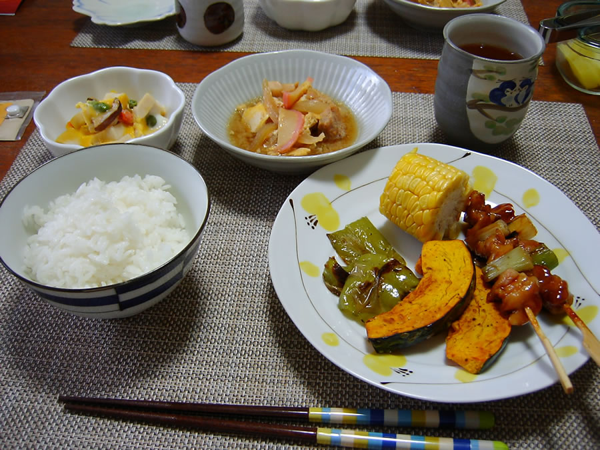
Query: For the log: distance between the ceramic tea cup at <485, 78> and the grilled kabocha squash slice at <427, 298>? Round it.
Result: Roughly 17 cm.
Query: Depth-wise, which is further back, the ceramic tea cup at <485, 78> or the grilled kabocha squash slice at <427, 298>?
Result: The ceramic tea cup is the farther one.
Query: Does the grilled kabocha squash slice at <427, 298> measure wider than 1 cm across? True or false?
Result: True.
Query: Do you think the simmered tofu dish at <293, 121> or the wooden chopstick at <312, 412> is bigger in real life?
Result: I think the wooden chopstick.
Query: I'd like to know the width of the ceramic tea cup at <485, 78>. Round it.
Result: About 7 cm.
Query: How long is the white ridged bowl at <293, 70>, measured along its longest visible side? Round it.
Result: around 16 cm
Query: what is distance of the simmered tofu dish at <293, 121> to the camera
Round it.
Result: Estimated at 46 cm.
